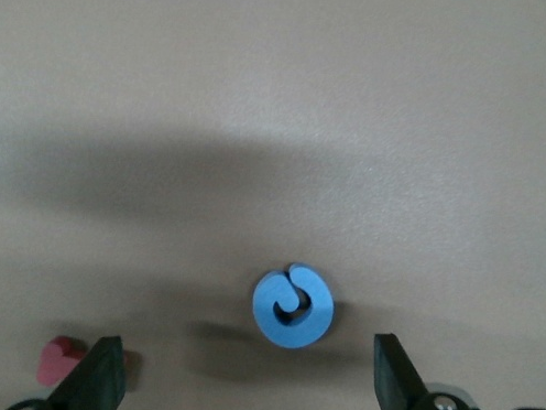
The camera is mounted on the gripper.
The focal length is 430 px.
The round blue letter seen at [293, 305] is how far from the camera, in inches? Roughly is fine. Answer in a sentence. The round blue letter seen at [293, 305] sits 7 in from the camera.
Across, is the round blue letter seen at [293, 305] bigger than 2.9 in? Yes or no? No.
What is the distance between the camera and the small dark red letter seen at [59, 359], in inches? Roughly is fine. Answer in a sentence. In this image, the depth of the small dark red letter seen at [59, 359] is roughly 6 in.
